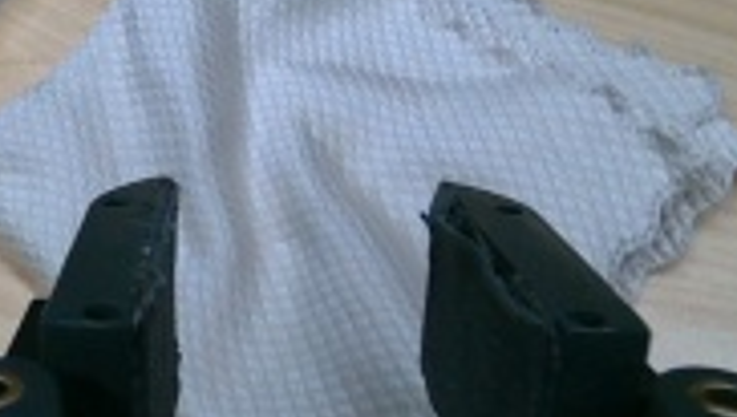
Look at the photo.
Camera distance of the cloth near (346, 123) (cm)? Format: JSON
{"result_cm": 19}
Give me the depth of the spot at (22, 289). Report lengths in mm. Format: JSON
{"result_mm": 171}
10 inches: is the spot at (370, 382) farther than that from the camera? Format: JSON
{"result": false}
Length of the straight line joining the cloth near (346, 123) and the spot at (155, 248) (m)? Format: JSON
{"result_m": 0.11}
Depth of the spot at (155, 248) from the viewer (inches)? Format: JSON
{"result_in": 3}
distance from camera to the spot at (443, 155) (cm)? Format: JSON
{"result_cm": 18}
